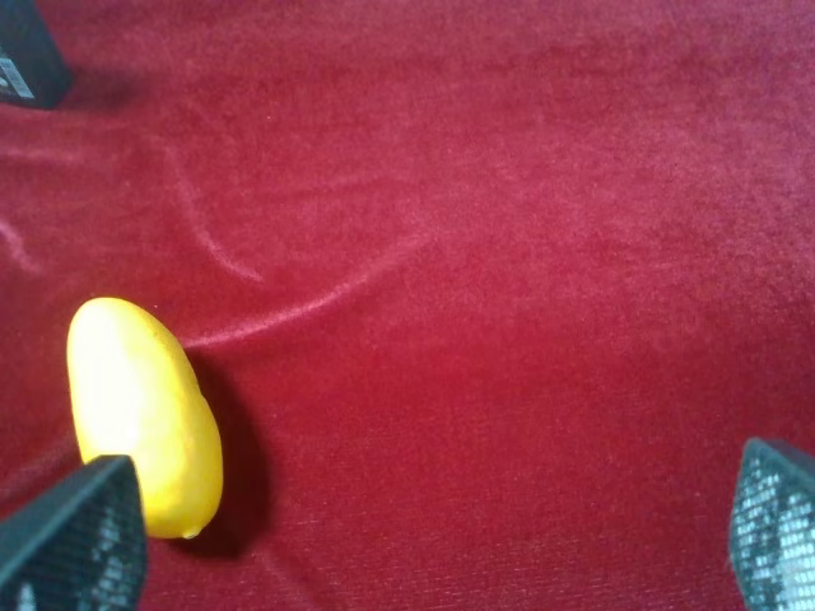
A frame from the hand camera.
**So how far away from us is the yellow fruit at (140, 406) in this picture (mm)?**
The depth is 335 mm.

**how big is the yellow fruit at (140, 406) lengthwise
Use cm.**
My estimate is 12.3 cm.

